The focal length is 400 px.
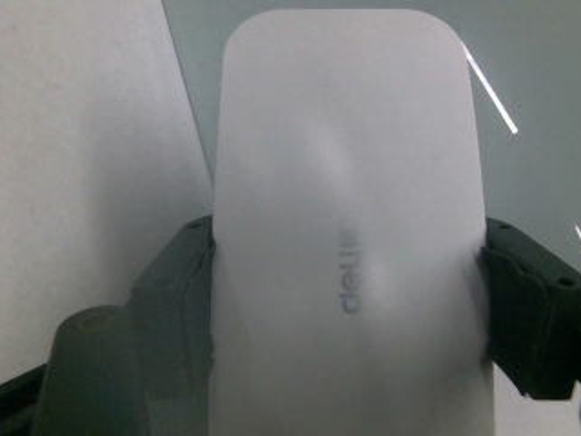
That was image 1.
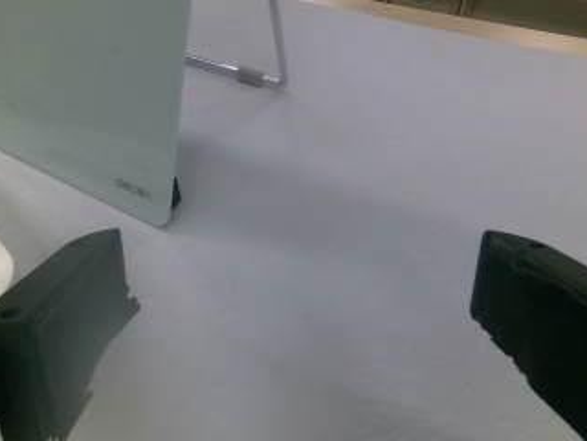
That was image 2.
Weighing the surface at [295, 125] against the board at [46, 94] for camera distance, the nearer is the board at [46, 94].
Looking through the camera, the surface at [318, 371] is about 0.141 meters away.
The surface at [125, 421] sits 0.125 meters from the camera.
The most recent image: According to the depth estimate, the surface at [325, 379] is 0.140 meters from the camera.
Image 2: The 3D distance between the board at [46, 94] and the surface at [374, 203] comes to 0.170 meters.
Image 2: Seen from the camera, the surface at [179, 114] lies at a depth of 0.156 meters.
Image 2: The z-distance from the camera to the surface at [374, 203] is 0.204 meters.
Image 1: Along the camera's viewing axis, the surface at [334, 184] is 0.079 meters out.
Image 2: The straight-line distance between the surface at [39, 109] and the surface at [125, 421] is 0.156 meters.
